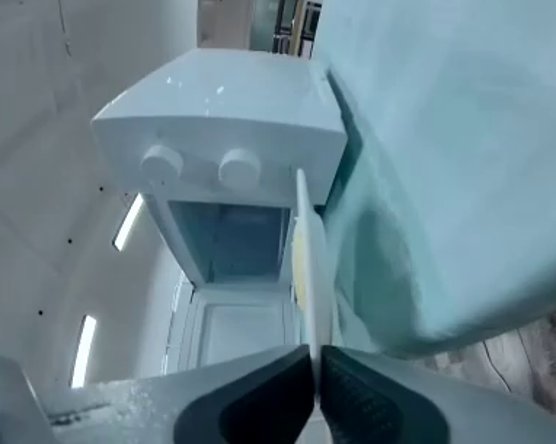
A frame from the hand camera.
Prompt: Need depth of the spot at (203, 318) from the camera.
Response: 0.46 m

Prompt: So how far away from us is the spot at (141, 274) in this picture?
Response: 3.50 m

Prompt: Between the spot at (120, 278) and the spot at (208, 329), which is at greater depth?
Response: the spot at (120, 278)

